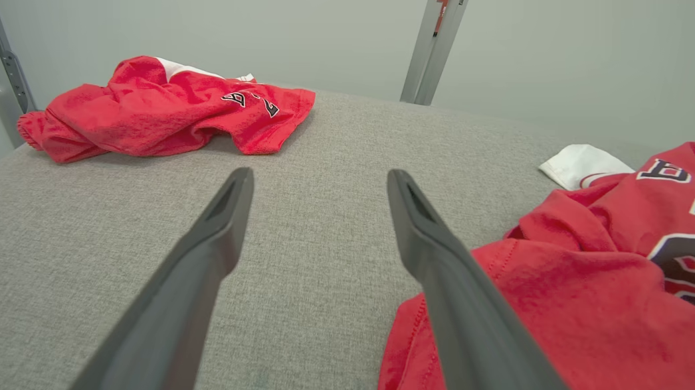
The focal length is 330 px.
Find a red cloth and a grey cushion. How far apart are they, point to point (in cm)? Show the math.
Red cloth: pixel (113, 115), depth ≈ 26.4 cm
Grey cushion: pixel (19, 269), depth ≈ 19.1 cm
Difference across the image ≈ 10.6 cm
Depth difference = 26.4 − 19.1 = 7.3 cm
Total distance = √(difference across the image² + depth difference²) = √(10.6² + 7.3²) = 12.9 cm
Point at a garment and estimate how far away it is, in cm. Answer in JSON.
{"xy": [630, 324], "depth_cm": 15.0}
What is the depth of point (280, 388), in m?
0.159
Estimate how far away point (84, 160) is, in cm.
27.8
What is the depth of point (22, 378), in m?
0.150
